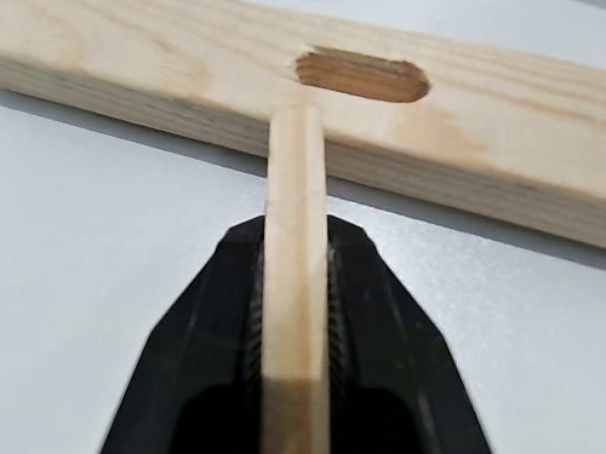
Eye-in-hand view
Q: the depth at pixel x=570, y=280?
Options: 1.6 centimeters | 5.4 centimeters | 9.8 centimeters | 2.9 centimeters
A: 9.8 centimeters
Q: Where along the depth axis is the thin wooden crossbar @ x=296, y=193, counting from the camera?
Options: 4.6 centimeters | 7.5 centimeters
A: 7.5 centimeters
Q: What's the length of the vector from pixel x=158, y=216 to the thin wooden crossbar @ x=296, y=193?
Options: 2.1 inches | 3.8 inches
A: 2.1 inches
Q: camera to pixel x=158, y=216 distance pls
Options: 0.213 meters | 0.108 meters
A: 0.108 meters
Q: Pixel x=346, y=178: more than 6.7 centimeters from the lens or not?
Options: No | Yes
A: Yes
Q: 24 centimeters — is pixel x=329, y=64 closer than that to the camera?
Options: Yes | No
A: Yes
